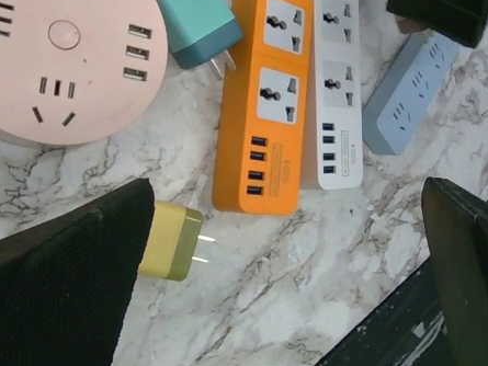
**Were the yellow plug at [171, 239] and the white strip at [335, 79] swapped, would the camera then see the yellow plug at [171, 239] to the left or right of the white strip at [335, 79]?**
right

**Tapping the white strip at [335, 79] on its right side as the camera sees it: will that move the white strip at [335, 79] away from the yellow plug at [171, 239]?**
no

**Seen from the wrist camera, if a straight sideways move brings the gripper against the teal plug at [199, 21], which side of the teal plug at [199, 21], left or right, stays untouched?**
left

